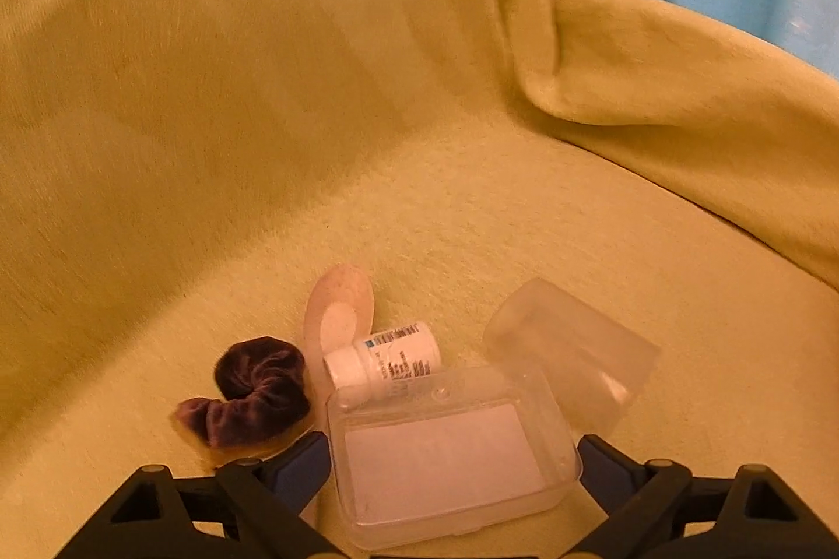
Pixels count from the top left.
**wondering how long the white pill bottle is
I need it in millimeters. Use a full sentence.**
Tip to tip, the white pill bottle measures about 46 mm.

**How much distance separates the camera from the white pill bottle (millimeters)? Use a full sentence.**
The distance from the camera to the white pill bottle comes out to 178 mm.

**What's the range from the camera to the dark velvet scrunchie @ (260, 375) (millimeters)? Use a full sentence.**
The dark velvet scrunchie @ (260, 375) is at a depth of 155 mm.

